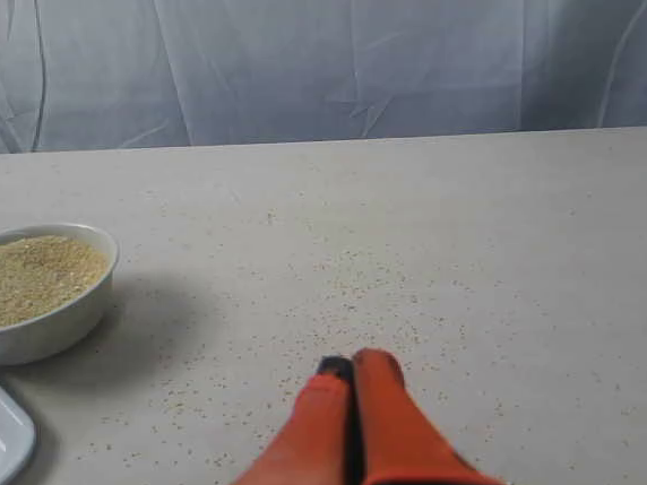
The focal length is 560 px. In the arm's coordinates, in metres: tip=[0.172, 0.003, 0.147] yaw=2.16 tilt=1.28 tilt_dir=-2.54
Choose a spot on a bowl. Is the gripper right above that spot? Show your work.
Bowl: pixel (55, 318)
Spot straight below the gripper: below the image
Offset right in the image ≈ -0.181 m
Offset up in the image ≈ 0.175 m
Image right, in the arm's axes = (cos(yaw), sin(yaw)) = (cos(2.16), sin(2.16)) = (-0.556, 0.831)
Image up, in the arm's axes = (-sin(yaw), cos(yaw)) = (-0.831, -0.556)
Move = offset right × image right + offset up × image up = -0.181 × (-0.556, 0.831) + 0.175 × (-0.831, -0.556) = (-0.045, -0.248) m
New position = tip + move = (0.172, 0.003) + (-0.045, -0.248) = (0.127, -0.245) m
Length of the move = √((-0.045)² + (-0.248)²) = 0.252 m
Lined up (within 0.02 m)? 0.252 ≥ 0.02, so no
